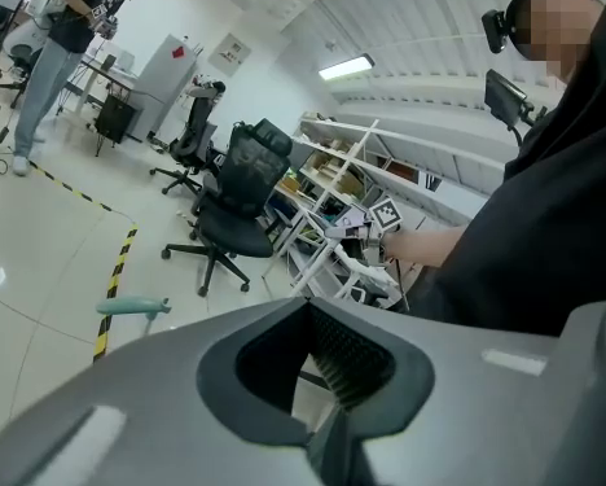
The camera sees the point at (156, 322) at a depth of 0.8 meters.
Going straight from the point at (128, 258) to the point at (156, 322) covers 0.4 meters.
The point at (228, 265) has a depth from the camera of 1.4 meters.
The actual distance between the point at (207, 48) and the point at (136, 173) is close to 2.3 meters.
From the lens, the point at (382, 43) is about 1.6 meters away.
The camera's distance to the point at (128, 258) comes out to 1.0 meters.
Going straight from the point at (312, 52) to the point at (382, 43) covers 1.5 meters.
